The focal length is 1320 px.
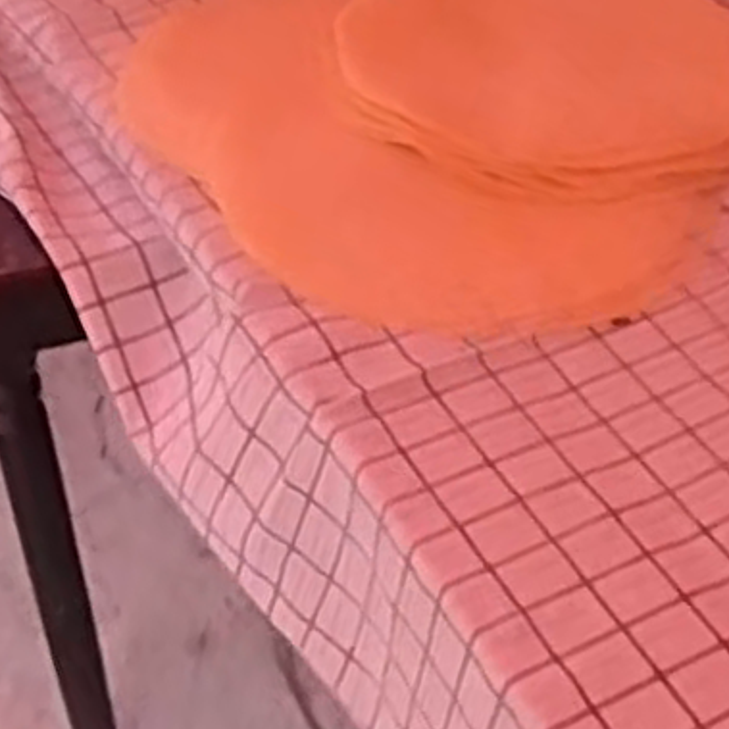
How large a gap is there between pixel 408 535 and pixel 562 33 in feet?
1.66

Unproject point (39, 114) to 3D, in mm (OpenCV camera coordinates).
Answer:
(-275, -213, 1134)

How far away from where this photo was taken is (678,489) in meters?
0.77

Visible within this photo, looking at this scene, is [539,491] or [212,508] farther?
[212,508]

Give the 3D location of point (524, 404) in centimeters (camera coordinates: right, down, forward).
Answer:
(10.0, 2.5, 82.1)

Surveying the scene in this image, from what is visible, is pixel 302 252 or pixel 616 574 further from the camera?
pixel 302 252

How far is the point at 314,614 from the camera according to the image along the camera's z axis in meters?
0.86

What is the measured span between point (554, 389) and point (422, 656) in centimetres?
18.7

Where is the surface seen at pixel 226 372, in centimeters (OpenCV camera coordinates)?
(-9.3, 0.5, 90.1)

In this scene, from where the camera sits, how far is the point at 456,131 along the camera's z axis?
1.00m

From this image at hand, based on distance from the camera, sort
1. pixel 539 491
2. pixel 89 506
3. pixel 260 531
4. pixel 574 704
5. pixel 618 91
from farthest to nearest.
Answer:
pixel 89 506
pixel 618 91
pixel 260 531
pixel 539 491
pixel 574 704

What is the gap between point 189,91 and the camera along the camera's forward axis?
42.18 inches

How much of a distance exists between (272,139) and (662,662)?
51.1 centimetres

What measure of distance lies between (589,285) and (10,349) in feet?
1.64

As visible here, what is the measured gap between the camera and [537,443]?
79.5 cm

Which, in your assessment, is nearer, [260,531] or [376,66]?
[260,531]

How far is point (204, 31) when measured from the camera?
116.0 cm

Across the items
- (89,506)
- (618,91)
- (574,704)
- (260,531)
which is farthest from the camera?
(89,506)

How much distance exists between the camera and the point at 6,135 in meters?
1.11

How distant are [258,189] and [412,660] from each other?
0.37m

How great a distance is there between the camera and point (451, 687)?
2.386 feet

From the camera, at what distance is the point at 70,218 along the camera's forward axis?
1.03 metres

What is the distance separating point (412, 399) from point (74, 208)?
36.7 centimetres
